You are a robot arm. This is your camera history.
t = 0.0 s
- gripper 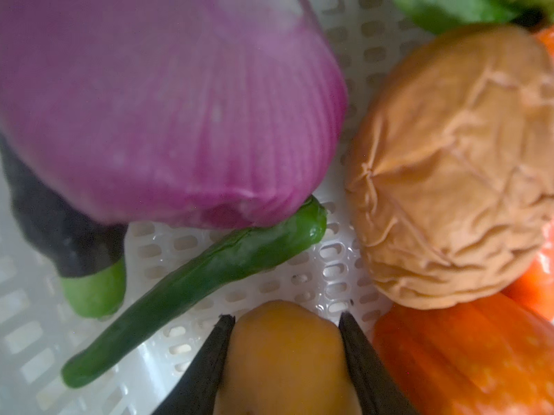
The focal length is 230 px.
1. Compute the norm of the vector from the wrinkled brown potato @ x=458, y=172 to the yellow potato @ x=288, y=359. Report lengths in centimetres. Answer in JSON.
{"result_cm": 7}
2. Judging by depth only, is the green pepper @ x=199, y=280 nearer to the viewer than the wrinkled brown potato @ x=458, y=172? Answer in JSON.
{"result": false}
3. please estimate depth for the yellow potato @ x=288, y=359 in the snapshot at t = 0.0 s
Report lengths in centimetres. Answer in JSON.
{"result_cm": 7}
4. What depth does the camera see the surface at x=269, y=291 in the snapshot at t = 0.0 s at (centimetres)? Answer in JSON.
{"result_cm": 11}
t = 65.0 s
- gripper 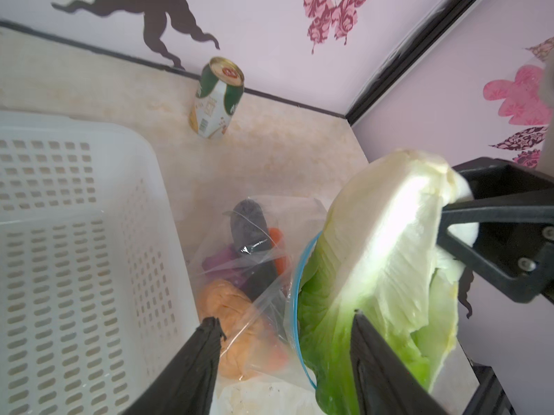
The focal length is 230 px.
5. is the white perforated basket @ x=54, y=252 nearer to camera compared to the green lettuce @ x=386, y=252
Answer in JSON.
{"result": false}
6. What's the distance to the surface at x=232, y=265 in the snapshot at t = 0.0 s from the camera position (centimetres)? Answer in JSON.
{"result_cm": 8}
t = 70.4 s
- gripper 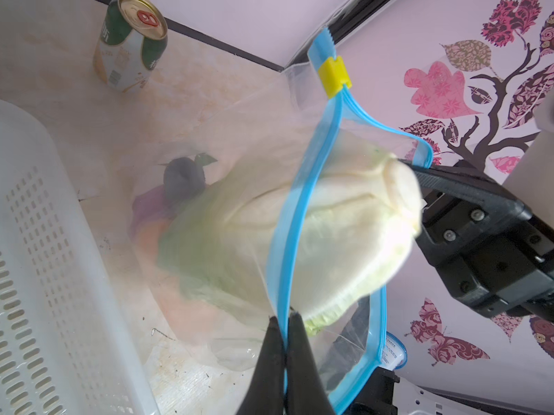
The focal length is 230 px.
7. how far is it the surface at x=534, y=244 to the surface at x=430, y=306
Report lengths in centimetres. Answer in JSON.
{"result_cm": 62}
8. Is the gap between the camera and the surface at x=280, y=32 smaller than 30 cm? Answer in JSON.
{"result": false}
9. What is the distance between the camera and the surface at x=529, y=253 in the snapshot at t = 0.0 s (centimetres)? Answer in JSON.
{"result_cm": 6}
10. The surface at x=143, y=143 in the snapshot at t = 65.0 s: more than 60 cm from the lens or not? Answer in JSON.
{"result": false}
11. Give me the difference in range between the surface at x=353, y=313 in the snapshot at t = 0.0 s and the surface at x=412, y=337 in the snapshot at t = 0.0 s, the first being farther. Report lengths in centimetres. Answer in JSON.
{"result_cm": 3}
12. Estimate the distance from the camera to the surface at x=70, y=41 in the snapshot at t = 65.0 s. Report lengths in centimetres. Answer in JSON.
{"result_cm": 37}
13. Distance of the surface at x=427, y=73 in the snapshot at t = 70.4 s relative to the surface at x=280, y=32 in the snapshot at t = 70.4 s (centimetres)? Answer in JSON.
{"result_cm": 39}
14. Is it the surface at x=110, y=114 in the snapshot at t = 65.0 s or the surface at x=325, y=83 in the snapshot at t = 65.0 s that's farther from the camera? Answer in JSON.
{"result": "surface at x=325, y=83 in the snapshot at t = 65.0 s"}
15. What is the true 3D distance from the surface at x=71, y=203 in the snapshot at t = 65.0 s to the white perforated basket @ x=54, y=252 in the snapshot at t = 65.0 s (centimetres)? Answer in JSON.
{"result_cm": 5}
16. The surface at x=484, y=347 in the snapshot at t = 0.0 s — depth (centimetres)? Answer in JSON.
{"result_cm": 7}
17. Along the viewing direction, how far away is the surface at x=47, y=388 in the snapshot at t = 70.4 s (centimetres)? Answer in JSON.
{"result_cm": 24}
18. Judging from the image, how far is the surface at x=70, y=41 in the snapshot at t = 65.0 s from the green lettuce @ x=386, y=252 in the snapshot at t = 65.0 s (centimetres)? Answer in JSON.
{"result_cm": 54}
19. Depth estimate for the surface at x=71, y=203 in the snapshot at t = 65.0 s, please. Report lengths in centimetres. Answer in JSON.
{"result_cm": 26}
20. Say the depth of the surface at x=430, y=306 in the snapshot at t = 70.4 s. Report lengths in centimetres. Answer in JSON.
{"result_cm": 65}
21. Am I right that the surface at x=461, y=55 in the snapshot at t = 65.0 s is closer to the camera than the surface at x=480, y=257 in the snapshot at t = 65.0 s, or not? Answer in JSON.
{"result": false}
